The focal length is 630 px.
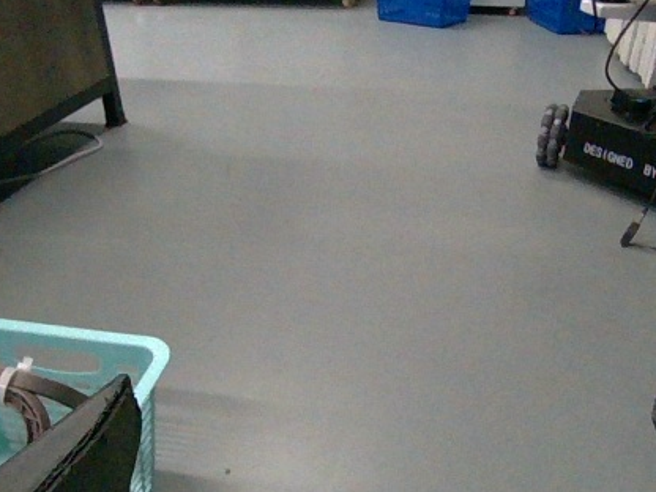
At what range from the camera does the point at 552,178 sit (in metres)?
1.532

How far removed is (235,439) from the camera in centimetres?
80.4

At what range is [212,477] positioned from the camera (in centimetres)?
75.1

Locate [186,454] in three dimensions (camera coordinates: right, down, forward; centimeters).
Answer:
(-17.6, 26.1, 78.0)

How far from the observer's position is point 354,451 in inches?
30.78

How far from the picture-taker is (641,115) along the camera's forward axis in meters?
1.323

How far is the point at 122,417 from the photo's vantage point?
9.3cm

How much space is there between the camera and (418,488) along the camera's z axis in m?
0.733

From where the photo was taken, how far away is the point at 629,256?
47.20 inches

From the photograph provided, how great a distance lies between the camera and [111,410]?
92mm
